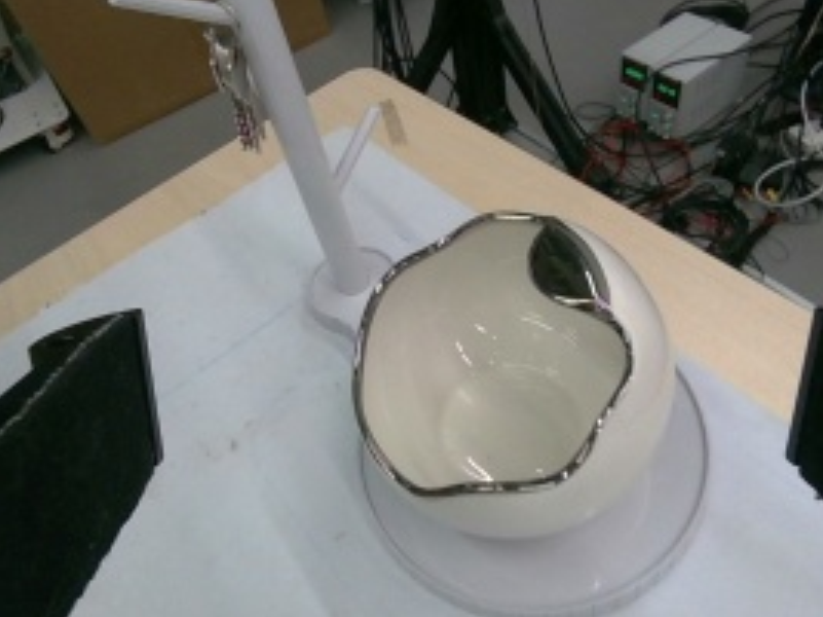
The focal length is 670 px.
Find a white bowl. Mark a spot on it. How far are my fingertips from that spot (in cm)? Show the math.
Where the fingertips would meet: pixel (453, 346), depth: about 11.2 cm
White bowl: pixel (516, 353), depth: about 32.8 cm
Ahead = object depth - fingertip depth = 32.8 - 11.2 = 21.6 cm
Right of the fingertips: about 4.8 cm
Down from the fingertips: about 1.6 cm
Total distance = sqrt(ahead^2 + right^2 + down^2) = sqrt(21.6^2 + 4.8^2 + 1.6^2) = 22.2 cm
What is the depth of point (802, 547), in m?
0.283
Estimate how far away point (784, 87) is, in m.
1.360
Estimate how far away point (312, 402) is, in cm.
38.0
